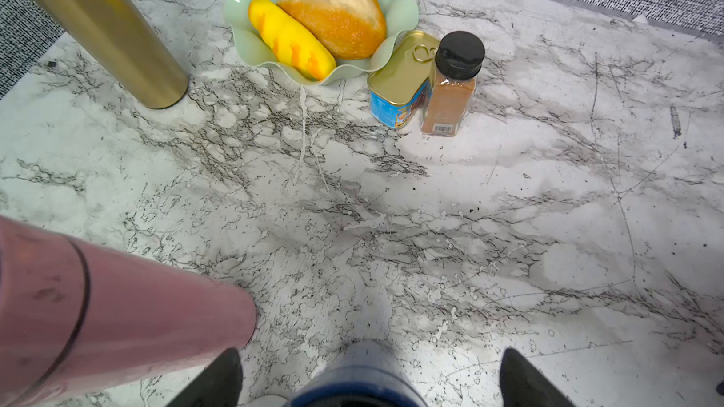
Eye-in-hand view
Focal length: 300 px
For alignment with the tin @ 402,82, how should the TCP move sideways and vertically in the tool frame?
The in-plane displacement between the gripper axis and the tin amounts to 4.1 cm right and 4.3 cm up.
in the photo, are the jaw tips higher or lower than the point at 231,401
In the photo, the jaw tips appear higher than the point at 231,401.
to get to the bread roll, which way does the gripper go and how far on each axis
In gripper coordinates, the offset from the fingertips to the bread roll is 3.4 cm left, 11.0 cm up and 32.5 cm forward.
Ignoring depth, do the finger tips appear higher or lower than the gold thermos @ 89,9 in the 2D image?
In the 2D image, the finger tips appear lower than the gold thermos @ 89,9.
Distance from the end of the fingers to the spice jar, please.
Right now, the spice jar is 24.5 cm from the gripper tips.
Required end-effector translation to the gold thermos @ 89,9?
Relative to the jaws and in their own frame, the gold thermos @ 89,9 is 24.0 cm left, 10.5 cm up and 23.7 cm forward.
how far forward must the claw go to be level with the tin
For the fingertips to be even with the tin, the arm must advance 27.1 cm.
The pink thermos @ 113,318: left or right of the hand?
For alignment with the pink thermos @ 113,318, the direction of travel is left.
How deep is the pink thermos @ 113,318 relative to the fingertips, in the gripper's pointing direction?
Moving straight along its axis, the tool tip reaches the level of the pink thermos @ 113,318 after 3.1 cm.
